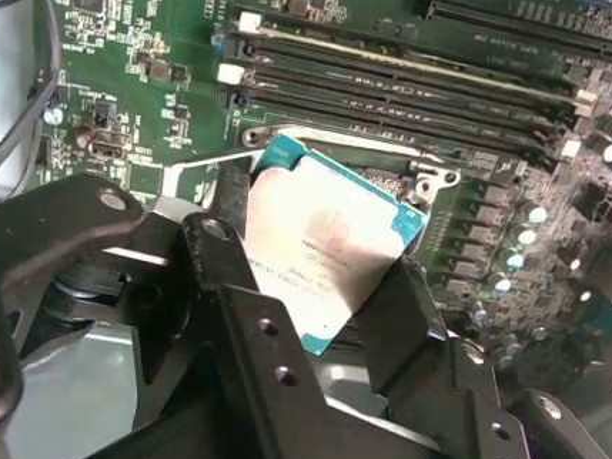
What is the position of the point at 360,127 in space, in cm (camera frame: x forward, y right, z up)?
(25.8, 2.4, 4.5)

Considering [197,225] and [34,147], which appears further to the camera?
[34,147]

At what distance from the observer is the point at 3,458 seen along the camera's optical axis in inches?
2.39

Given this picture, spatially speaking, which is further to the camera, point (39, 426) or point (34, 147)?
point (34, 147)

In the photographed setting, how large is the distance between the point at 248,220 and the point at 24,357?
6.5cm

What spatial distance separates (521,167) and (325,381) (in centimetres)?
15.0

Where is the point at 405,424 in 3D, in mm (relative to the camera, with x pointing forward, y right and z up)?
(112, 20, -39)

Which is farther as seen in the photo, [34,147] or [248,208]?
[34,147]

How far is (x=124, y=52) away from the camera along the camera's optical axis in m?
0.24

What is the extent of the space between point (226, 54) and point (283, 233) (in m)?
0.11

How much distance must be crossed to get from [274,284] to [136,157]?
13.9 cm

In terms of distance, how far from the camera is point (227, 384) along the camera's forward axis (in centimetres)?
7.8

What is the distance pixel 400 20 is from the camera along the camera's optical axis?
0.24 metres

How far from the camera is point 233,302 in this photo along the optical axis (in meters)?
0.09

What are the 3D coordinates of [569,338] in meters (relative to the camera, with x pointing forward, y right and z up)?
(0.320, 0.148, -0.062)

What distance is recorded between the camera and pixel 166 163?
26.1 cm

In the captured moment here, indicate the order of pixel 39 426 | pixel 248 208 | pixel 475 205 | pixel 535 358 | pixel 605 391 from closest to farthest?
pixel 248 208 → pixel 39 426 → pixel 475 205 → pixel 605 391 → pixel 535 358

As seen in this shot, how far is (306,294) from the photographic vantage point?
0.15 m

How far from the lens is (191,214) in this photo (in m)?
0.12

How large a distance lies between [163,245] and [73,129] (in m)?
0.17

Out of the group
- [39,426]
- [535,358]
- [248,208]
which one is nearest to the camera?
[248,208]

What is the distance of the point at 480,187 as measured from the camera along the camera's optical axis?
10.86 inches
